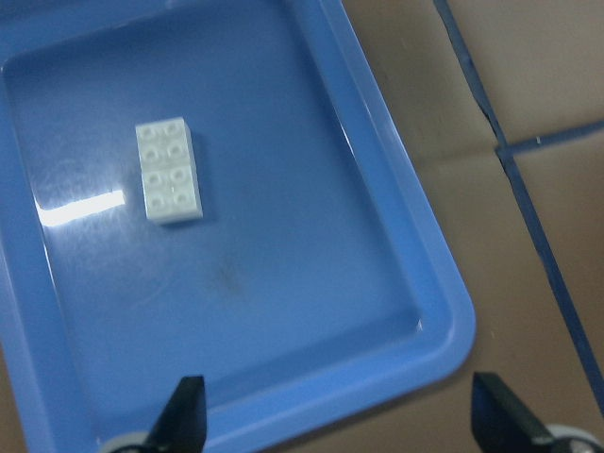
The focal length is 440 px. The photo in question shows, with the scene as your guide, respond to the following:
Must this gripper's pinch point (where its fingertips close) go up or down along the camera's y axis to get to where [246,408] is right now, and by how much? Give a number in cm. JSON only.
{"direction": "down", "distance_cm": 5.2}

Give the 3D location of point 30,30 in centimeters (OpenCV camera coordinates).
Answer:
(-19.5, -13.9, 31.0)

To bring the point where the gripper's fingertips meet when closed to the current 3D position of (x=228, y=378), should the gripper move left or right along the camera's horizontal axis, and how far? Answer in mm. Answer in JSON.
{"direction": "left", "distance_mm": 59}

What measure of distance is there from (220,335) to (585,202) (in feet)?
0.873

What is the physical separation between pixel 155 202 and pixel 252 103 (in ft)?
0.330

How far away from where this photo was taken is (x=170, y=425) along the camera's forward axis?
115mm

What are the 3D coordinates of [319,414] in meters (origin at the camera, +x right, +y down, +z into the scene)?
(0.009, 0.106, 0.248)

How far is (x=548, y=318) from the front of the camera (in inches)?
11.37

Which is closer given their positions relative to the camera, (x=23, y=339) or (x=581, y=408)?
(x=23, y=339)

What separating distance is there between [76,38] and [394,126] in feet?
0.794

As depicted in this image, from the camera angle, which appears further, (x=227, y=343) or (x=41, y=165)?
(x=41, y=165)

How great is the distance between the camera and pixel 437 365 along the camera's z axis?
0.253 metres

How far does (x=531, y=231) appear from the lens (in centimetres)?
30.0

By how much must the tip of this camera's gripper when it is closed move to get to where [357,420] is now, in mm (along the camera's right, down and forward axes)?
(22, 64, 114)

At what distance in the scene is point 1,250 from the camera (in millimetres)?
262

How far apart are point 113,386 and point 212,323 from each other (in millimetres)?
72

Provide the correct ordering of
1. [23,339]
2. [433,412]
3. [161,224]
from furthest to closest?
[161,224], [433,412], [23,339]

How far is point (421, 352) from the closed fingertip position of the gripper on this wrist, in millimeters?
118

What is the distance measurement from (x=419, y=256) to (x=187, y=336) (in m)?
0.156

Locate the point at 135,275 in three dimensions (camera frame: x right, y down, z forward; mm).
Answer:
(-111, 32, 289)

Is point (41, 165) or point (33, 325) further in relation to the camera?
point (41, 165)

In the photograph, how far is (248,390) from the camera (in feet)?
0.904

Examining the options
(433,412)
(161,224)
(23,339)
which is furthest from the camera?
(161,224)

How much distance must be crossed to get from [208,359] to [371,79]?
0.688ft

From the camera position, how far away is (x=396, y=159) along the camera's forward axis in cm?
27.8

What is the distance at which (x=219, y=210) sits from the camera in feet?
0.983

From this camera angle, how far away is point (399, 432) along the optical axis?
27.3cm
